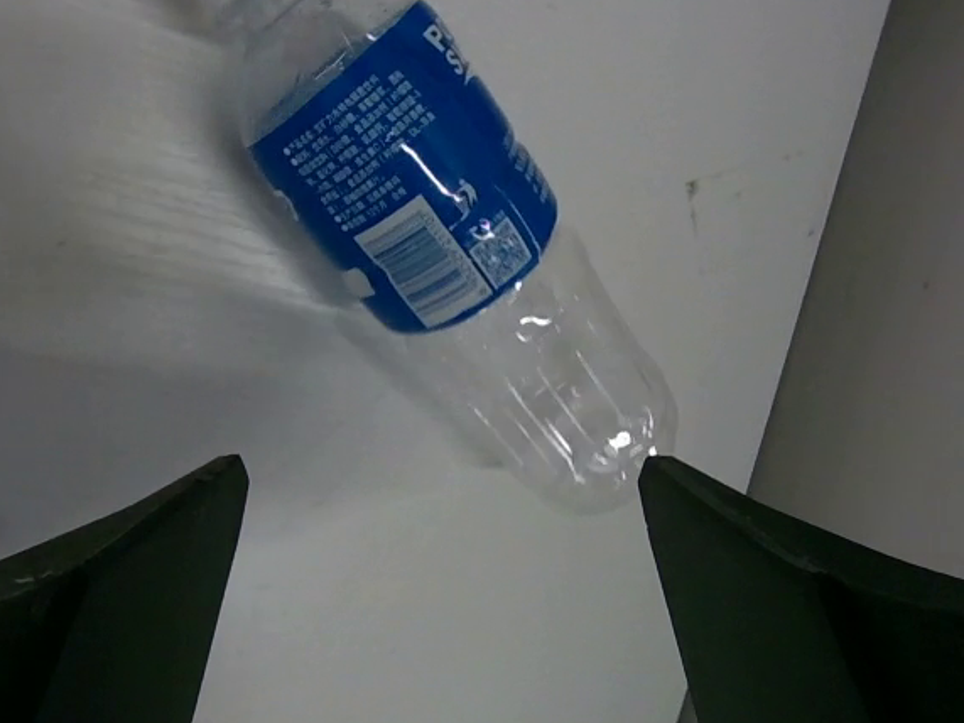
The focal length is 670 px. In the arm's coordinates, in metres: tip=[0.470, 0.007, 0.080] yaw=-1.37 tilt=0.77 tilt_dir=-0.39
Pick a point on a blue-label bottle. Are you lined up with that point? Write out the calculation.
Blue-label bottle: pixel (422, 212)
Where the gripper would land if lowered vertically: (312, 384)
Offset right in the image: about 0.006 m
Offset up in the image: about 0.056 m
Image right, in the arm's axes = (cos(yaw), sin(yaw)) = (cos(-1.37), sin(-1.37)) = (0.199, -0.980)
Image up, in the arm's axes = (-sin(yaw), cos(yaw)) = (0.980, 0.199)
Move = offset right * image right + offset up * image up = 0.006 * (0.199, -0.980) + 0.056 * (0.980, 0.199) = (0.056, 0.005) m
New position = tip + move = (0.470, 0.007) + (0.056, 0.005) = (0.526, 0.012) m
Length of the move = sqrt(0.056^2 + 0.005^2) = 0.056 m
Lined up (within 0.02 m)? 0.056 >= 0.02, so no
